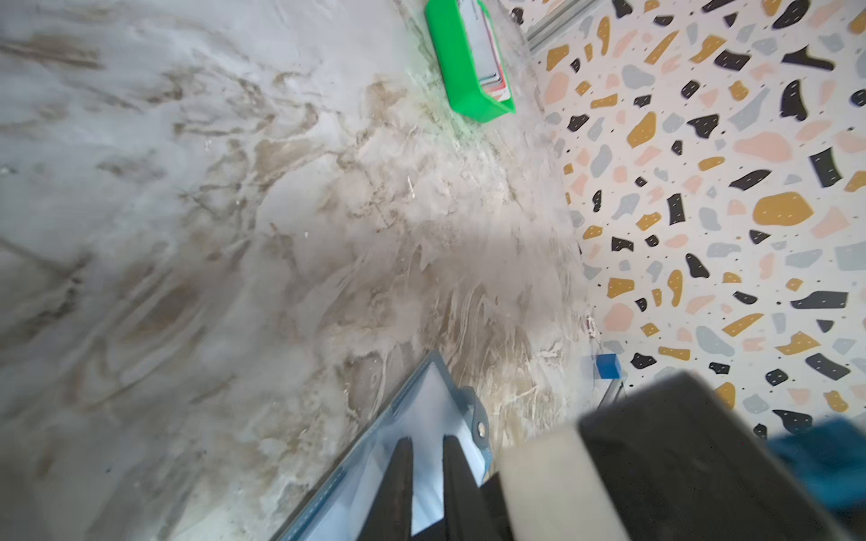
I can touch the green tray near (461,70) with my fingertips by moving 35 millimetres to the right, 129 millimetres up and 316 millimetres forward.
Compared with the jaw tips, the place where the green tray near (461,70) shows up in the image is higher.
